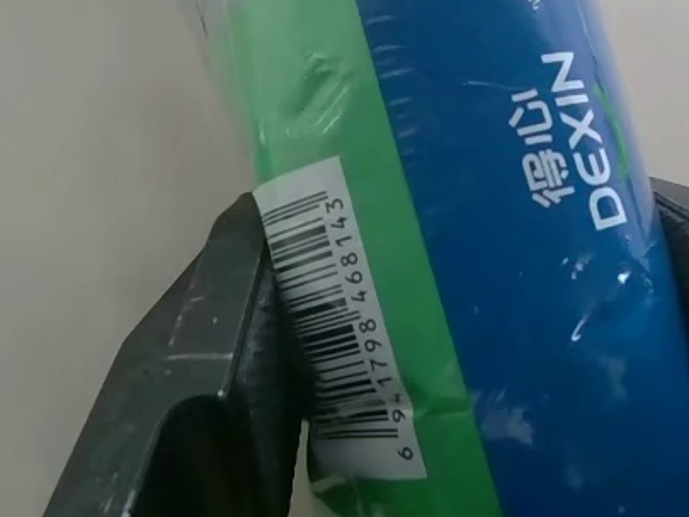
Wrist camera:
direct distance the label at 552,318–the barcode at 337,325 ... 2 centimetres
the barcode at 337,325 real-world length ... 3 centimetres
